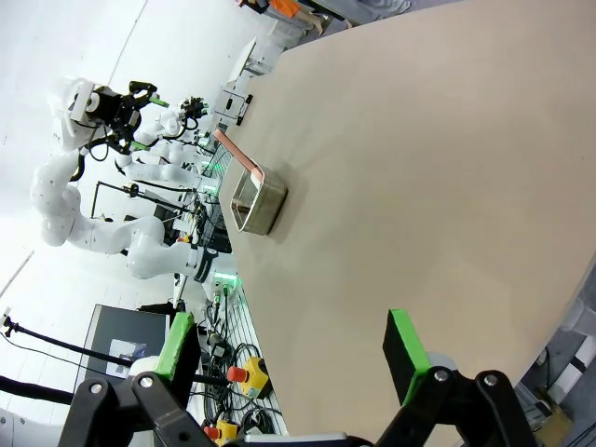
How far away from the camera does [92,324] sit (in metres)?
1.21

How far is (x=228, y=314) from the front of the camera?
118.5 centimetres

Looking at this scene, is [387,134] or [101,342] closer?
[387,134]

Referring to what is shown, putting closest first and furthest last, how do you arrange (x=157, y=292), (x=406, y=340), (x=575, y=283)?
(x=406, y=340), (x=575, y=283), (x=157, y=292)

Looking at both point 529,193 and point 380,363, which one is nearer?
point 529,193

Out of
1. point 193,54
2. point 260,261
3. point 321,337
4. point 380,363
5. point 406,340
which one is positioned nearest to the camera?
point 406,340

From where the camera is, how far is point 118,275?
3371 millimetres

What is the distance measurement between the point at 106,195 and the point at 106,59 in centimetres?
191.9

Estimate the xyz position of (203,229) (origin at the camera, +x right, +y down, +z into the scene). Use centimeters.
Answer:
(-67.1, -0.1, 229.7)

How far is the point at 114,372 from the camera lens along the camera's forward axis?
1040 millimetres

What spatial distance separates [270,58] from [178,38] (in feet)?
4.55

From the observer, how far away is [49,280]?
2665 millimetres

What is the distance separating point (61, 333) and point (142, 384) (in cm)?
303.2

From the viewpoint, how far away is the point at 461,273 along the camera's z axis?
0.848ft

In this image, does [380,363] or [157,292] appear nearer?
[380,363]

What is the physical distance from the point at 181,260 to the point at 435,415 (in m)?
1.10

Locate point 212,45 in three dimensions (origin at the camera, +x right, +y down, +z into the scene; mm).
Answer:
(-1228, -2618, 4187)

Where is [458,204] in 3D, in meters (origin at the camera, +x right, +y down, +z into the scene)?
(0.144, -0.023, 0.282)

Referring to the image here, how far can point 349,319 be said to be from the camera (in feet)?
1.21

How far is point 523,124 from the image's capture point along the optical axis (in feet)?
0.77

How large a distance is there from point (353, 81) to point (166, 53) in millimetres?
4531

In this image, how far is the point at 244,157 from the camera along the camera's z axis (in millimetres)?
658

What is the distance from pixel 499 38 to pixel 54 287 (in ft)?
11.80
